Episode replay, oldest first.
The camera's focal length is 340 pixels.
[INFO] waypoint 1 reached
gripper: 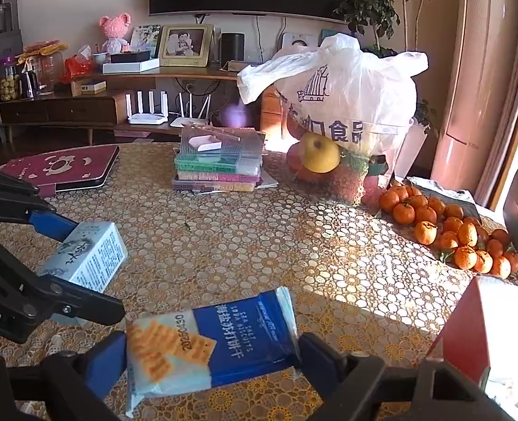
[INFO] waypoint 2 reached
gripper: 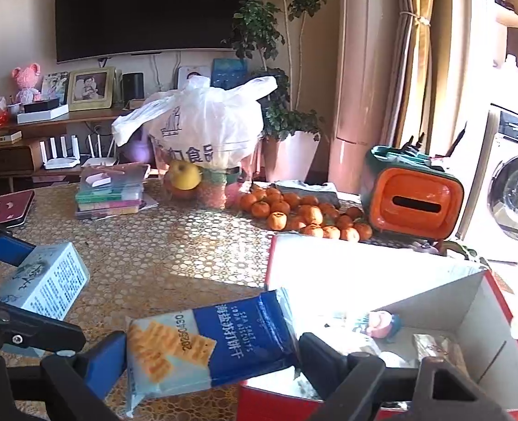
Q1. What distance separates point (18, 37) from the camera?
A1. 167 cm

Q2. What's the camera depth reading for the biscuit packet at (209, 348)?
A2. 12 cm

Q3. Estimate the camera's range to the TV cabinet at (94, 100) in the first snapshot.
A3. 178 cm

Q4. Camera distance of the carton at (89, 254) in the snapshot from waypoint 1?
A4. 18 cm

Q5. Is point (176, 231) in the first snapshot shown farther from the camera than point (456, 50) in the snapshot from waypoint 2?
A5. No

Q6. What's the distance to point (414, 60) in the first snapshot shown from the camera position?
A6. 51 cm

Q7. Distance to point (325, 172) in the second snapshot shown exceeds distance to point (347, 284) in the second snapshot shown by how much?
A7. 157 cm

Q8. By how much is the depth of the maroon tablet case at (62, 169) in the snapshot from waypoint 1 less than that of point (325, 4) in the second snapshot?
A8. 102 cm

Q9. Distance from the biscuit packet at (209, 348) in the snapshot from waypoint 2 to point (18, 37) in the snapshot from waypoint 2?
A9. 253 cm

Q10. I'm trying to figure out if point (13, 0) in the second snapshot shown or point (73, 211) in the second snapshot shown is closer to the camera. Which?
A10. Point (73, 211) in the second snapshot shown

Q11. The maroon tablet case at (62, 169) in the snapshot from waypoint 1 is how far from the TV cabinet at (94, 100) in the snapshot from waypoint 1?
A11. 150 cm

